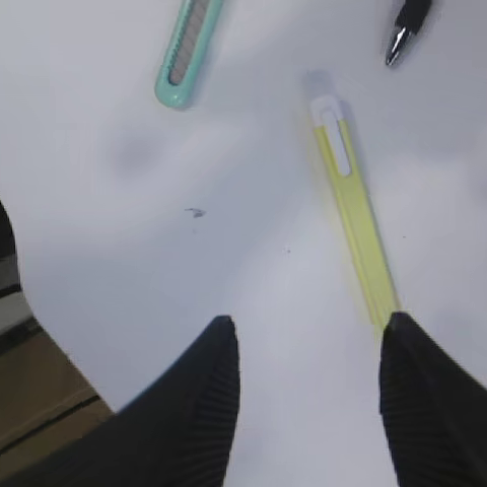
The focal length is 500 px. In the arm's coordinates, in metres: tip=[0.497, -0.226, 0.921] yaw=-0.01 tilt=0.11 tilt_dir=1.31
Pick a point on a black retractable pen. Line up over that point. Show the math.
Black retractable pen: pixel (403, 22)
Going straight down, the gripper lands at: (294, 193)
Error right in the picture ≈ 0.048 m
Error up in the picture ≈ 0.076 m
Picture right, in the arm's axes = (cos(yaw), sin(yaw)) = (cos(-0.01), sin(-0.01)) = (1.000, -0.010)
Picture up, in the arm's axes = (-sin(yaw), cos(yaw)) = (0.010, 1.000)
Move = error right * picture right + error up * picture up = 0.048 * (1.000, -0.010) + 0.076 * (0.010, 1.000) = (0.049, 0.076) m
Target = tip + move = (0.497, -0.226) + (0.049, 0.076) = (0.546, -0.150) m
Distance to move = sqrt(0.049^2 + 0.076^2) = 0.090 m
Lined up before the move (within 0.02 m)? 0.090 >= 0.02, so no
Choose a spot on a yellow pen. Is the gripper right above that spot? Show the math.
Yellow pen: pixel (331, 131)
Going straight down, the gripper lands at: (294, 193)
Error right in the picture ≈ 0.017 m
Error up in the picture ≈ 0.031 m
Picture right, in the arm's axes = (cos(yaw), sin(yaw)) = (cos(-0.01), sin(-0.01)) = (1.000, -0.010)
Picture up, in the arm's axes = (-sin(yaw), cos(yaw)) = (0.010, 1.000)
Move = error right * picture right + error up * picture up = 0.017 * (1.000, -0.010) + 0.031 * (0.010, 1.000) = (0.017, 0.031) m
Target = tip + move = (0.497, -0.226) + (0.017, 0.031) = (0.514, -0.195) m
Distance to move = sqrt(0.017^2 + 0.031^2) = 0.035 m
Lined up (within 0.02 m)? 0.035 >= 0.02, so no
